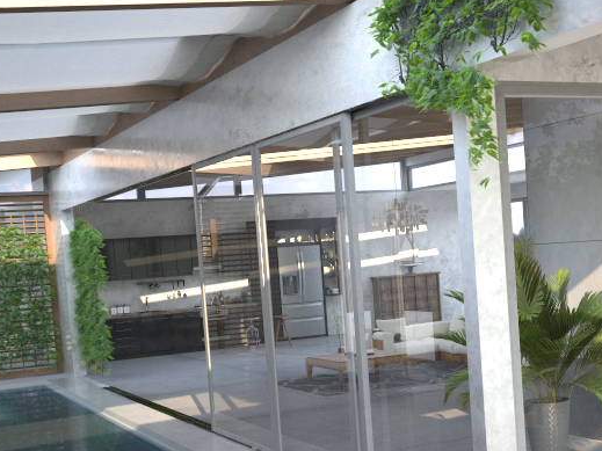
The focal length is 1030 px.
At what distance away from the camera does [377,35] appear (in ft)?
21.2

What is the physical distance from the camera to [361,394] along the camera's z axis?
23.9 feet

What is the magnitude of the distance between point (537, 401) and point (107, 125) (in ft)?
29.3

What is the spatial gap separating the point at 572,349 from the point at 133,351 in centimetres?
1461

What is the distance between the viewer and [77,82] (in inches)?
384

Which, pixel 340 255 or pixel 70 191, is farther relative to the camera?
pixel 70 191

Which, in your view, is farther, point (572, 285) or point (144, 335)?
point (144, 335)

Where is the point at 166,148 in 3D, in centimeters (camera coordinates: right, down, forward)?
(-144, -82, 1145)

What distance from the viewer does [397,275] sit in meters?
6.89

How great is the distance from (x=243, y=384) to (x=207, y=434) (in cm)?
113

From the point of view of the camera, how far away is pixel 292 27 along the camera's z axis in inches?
319

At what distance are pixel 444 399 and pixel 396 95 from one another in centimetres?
191

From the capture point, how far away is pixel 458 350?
6.20 meters

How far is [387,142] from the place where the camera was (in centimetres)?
691

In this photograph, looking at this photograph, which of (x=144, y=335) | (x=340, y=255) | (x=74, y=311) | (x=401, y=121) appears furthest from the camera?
(x=144, y=335)

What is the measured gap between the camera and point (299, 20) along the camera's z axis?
26.1 ft

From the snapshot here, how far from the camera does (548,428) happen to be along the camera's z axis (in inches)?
237

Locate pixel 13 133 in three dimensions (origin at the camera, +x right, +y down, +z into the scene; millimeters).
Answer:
(-3551, -1120, 13374)

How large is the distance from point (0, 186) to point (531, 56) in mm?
13956

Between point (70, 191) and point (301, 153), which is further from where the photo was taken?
point (70, 191)

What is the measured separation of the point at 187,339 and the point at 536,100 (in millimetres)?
14873

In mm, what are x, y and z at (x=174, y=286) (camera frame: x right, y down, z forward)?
(-2496, 1234, 20798)

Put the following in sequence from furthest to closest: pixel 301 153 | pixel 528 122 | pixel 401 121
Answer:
pixel 301 153 > pixel 401 121 > pixel 528 122
